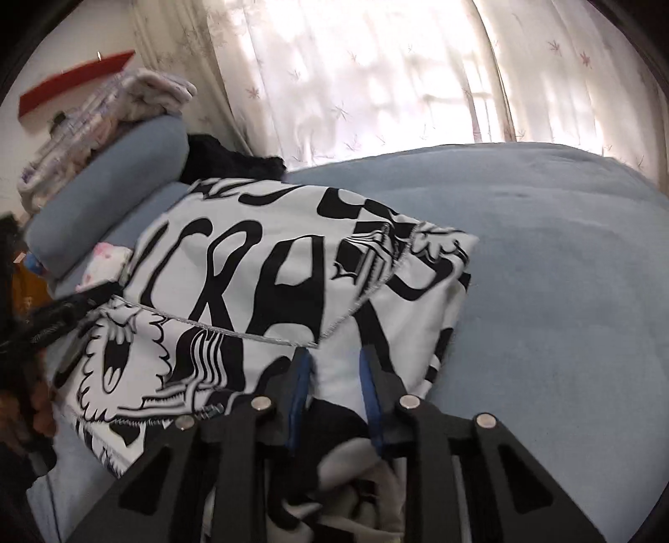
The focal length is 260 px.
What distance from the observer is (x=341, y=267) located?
5.31 inches

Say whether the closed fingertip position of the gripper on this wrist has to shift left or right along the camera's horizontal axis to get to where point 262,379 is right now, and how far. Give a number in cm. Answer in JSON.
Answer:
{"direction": "left", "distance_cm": 3.3}

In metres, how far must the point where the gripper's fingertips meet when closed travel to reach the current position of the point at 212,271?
0.089

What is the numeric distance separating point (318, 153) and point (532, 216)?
88.0 cm

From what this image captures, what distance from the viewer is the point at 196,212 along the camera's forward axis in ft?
0.606

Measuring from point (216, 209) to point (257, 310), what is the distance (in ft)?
0.344

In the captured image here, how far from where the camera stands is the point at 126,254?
1.170 feet

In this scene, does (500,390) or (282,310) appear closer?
(282,310)

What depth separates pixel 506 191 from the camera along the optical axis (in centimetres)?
38.8

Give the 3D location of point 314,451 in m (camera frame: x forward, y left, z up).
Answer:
(0.078, 0.007, -0.059)

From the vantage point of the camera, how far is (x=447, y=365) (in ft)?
0.631

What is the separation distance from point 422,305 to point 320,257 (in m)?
0.061

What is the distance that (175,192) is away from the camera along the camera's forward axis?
0.603 metres

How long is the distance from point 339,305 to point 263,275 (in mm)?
45

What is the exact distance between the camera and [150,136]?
1.569ft

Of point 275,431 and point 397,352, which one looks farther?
point 397,352

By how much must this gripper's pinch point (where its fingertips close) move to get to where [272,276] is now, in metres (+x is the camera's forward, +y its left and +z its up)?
(0.004, 0.033, 0.042)

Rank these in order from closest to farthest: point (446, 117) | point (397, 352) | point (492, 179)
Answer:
point (397, 352), point (492, 179), point (446, 117)

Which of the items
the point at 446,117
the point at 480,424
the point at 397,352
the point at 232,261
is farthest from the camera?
the point at 446,117

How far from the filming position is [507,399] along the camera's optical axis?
0.149m

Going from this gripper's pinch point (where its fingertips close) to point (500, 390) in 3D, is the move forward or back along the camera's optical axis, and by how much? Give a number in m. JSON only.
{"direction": "forward", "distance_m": 0.028}

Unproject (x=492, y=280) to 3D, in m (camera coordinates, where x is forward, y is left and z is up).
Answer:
(0.243, -0.177, 0.008)

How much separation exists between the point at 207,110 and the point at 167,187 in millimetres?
630

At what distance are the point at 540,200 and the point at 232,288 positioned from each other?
1.659ft

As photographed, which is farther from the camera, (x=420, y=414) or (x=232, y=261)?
(x=232, y=261)

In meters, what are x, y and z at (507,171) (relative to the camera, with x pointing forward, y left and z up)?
(0.462, -0.421, 0.281)

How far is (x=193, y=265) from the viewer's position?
14.9cm
